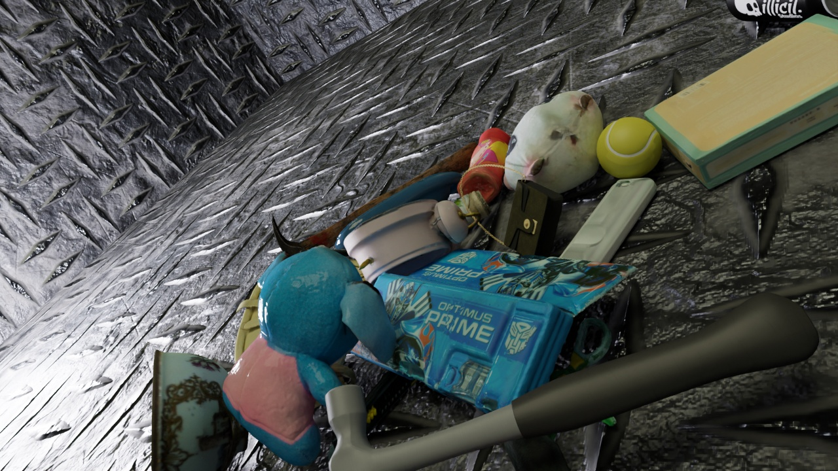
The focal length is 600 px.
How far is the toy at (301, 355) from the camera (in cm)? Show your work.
Opposite edges: (356, 268), (241, 425)
Actual span ≈ 18.6 cm
Span in the image = √((356 − 241)² + (425 − 268)²) = 195 px
Depth = focal length × actual span ÷ span in the image = 600 × 18.6 ÷ 195 = 57.2 cm
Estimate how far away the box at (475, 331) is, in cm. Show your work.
Opposite edges: (351, 352), (633, 268)
Actual span ≈ 26.0 cm
Span in the image = √((633 − 351)² + (352 − 268)²) = 294 px
Depth = focal length × actual span ÷ span in the image = 600 × 26.0 ÷ 294 = 53.1 cm
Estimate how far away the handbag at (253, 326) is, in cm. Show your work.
Opposite edges: (278, 255), (353, 383)
Actual span ≈ 17.9 cm
Span in the image = √((353 − 278)² + (383 − 255)²) = 148 px
Depth = focal length × actual span ÷ span in the image = 600 × 17.9 ÷ 148 = 72.6 cm
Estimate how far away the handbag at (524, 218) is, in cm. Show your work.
Opposite edges: (547, 187), (515, 251)
Actual span ≈ 8.0 cm
Span in the image = √((547 − 515)² + (251 − 187)²) = 72 px
Depth = focal length × actual span ÷ span in the image = 600 × 8.0 ÷ 72 = 66.7 cm
